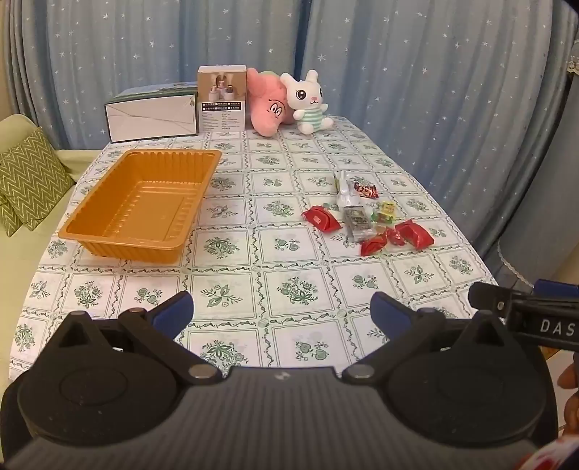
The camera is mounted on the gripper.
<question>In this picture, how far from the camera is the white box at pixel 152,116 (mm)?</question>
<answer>633</answer>
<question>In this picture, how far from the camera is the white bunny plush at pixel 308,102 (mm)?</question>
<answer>691</answer>
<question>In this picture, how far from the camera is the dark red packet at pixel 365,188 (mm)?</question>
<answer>532</answer>
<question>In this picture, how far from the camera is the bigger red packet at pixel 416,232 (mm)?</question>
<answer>422</answer>
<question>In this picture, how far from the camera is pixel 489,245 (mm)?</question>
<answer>1152</answer>
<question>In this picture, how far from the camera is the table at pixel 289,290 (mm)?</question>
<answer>354</answer>
